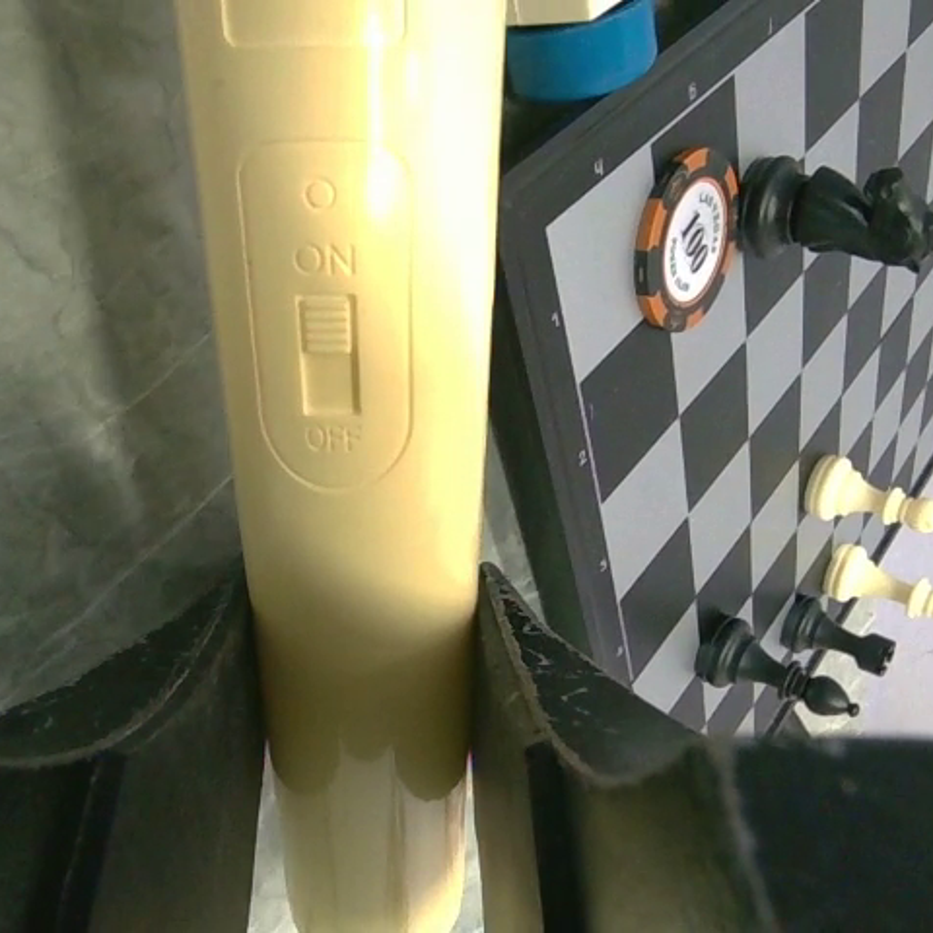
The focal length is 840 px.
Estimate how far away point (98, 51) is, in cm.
10.7
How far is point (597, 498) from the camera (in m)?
0.20
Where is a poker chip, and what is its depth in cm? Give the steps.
Pixel: (685, 228)
Opposite edges: (679, 331), (690, 151)
Size in pixels = sqrt((690 - 679)^2 + (331 - 151)^2) = 180 px
Physical size: about 3.9 cm
Depth = focal length * physical size / size in pixels = 840 * 3.9 / 180 = 18.2 cm
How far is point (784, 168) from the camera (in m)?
0.20
